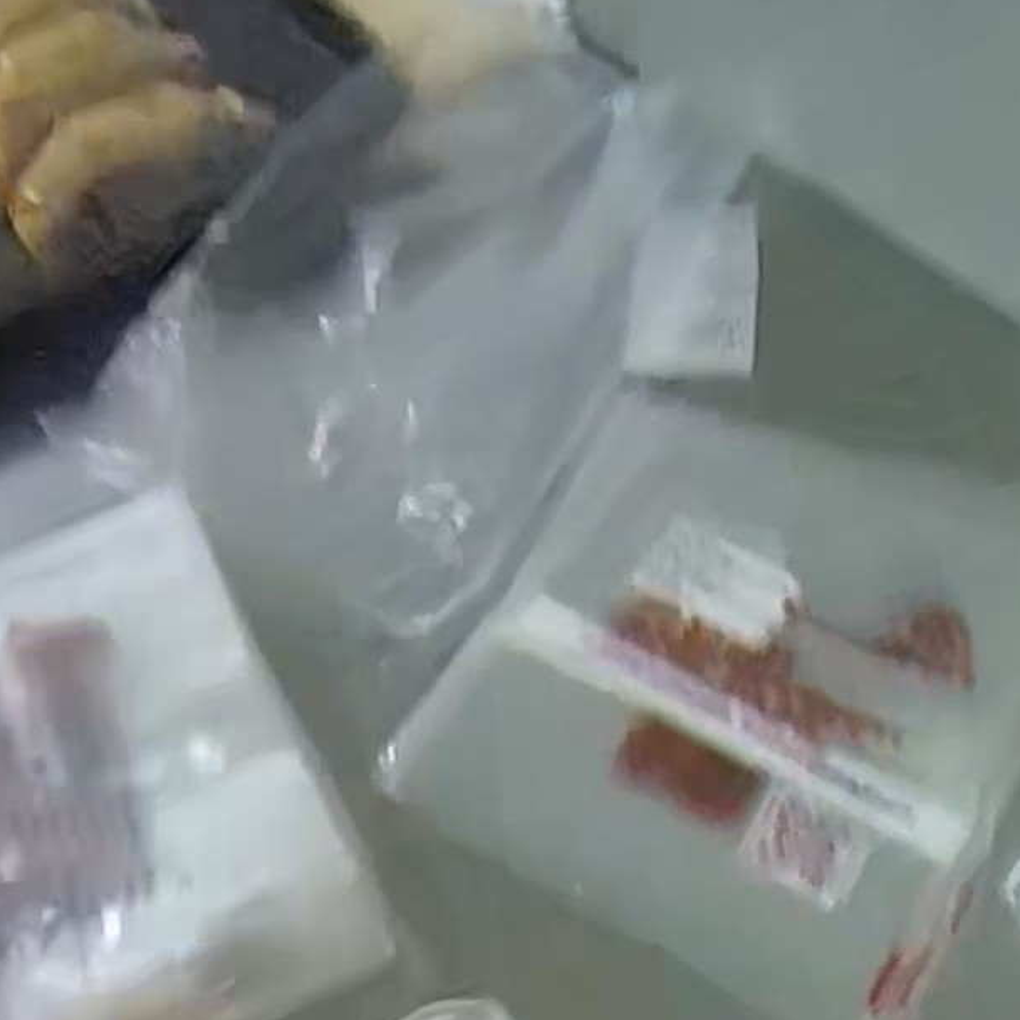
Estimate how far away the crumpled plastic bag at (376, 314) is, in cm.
55.1
